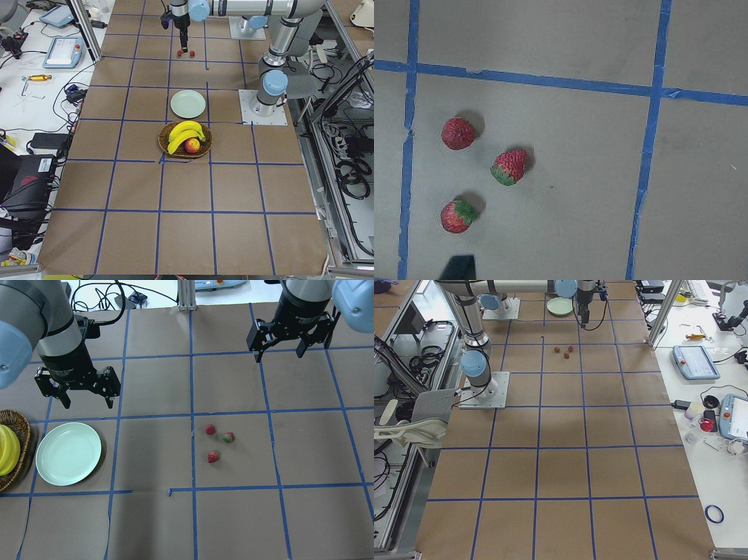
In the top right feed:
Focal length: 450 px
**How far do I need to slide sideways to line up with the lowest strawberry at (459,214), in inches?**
Roughly 5.1 inches left.

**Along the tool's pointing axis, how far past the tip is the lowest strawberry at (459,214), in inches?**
10.7 inches.

